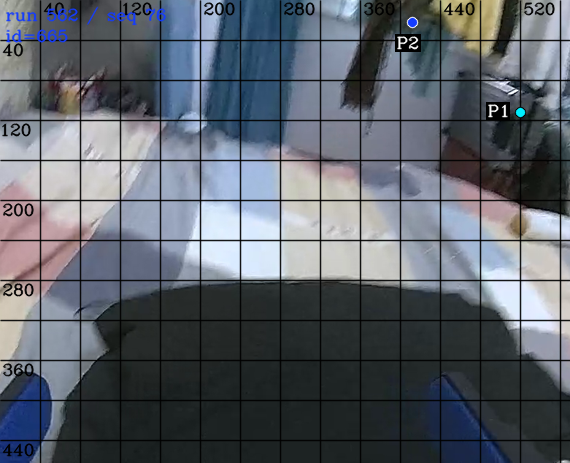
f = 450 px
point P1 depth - 1.9 m
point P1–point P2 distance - 0.9 m
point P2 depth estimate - 1.3 m
